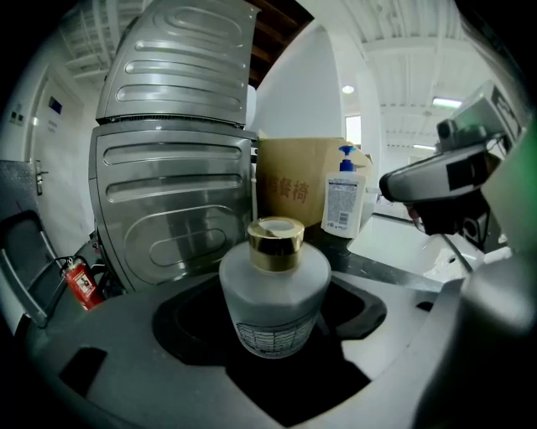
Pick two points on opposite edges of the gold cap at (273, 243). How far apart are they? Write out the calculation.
Physical size ≈ 3.3 cm
Edge pixels: (250, 243), (301, 243)
Apparent size = 301 - 250 = 51 px
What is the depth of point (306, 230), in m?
0.316
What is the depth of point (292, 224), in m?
0.091
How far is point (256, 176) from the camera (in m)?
0.763
